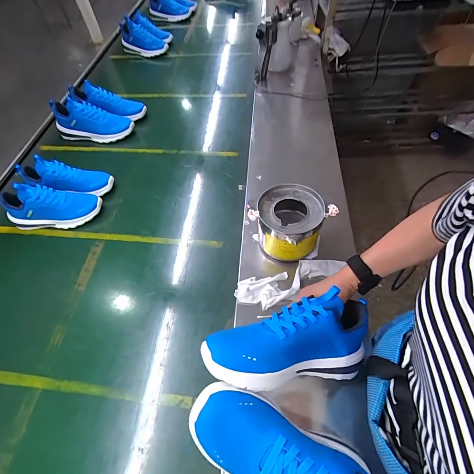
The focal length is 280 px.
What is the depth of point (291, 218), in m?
0.57
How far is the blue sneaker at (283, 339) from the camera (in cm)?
40.0
